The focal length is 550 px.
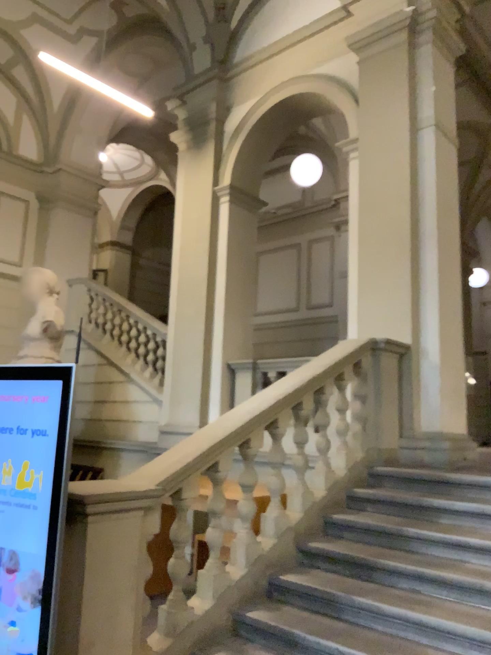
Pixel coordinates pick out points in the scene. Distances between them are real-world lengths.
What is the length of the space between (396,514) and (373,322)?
1837mm

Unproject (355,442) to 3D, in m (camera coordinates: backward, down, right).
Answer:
(-4.39, 0.93, 0.87)

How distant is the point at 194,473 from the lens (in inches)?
117

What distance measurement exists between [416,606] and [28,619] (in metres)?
1.87

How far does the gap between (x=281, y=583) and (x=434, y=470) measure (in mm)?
1435

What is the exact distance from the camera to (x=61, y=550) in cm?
223

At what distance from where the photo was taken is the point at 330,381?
4.19 metres

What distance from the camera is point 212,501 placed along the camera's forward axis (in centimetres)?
312

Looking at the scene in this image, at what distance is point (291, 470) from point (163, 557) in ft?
4.00

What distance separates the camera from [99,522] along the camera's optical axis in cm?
244

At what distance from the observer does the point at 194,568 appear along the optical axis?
298 cm

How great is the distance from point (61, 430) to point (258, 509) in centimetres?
203

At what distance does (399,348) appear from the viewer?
4.71 m

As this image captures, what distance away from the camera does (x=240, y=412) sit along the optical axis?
10.9 feet

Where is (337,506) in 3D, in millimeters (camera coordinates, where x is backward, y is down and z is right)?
(-3900, 1281, 644)

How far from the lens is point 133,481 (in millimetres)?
2564

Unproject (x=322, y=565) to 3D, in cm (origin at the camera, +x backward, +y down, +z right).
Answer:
(-337, 147, 46)

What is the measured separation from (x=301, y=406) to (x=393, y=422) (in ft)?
3.53
